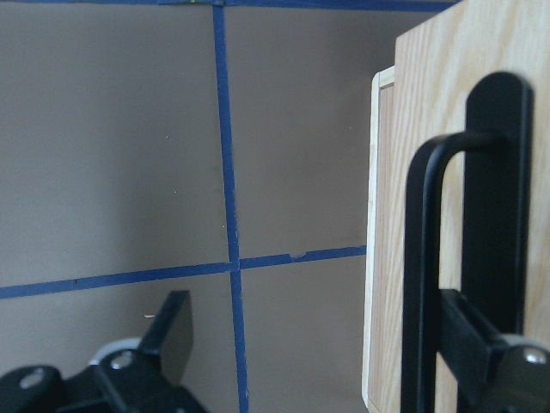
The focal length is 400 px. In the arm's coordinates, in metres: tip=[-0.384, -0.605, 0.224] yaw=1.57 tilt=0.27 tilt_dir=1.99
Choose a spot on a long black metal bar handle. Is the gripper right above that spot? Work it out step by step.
Long black metal bar handle: pixel (421, 285)
Where the gripper would land: (241, 225)
Offset right in the image ≈ 0.030 m
Offset up in the image ≈ 0.013 m (measured parallel to the ground, though from here the point appears below the landing spot)
Image right, in the arm's axes = (cos(yaw), sin(yaw)) = (cos(1.57), sin(1.57)) = (0.001, 1.000)
Image up, in the arm's axes = (-sin(yaw), cos(yaw)) = (-1.000, 0.001)
Move = offset right × image right + offset up × image up = 0.030 × (0.001, 1.000) + 0.013 × (-1.000, 0.001) = (-0.013, 0.030) m
Goal = tip + move = (-0.384, -0.605) + (-0.013, 0.030) = (-0.397, -0.575) m
Length of the move = √((-0.013)² + 0.030²) = 0.033 m
Lined up (within 0.02 m)? 0.033 ≥ 0.02, so no
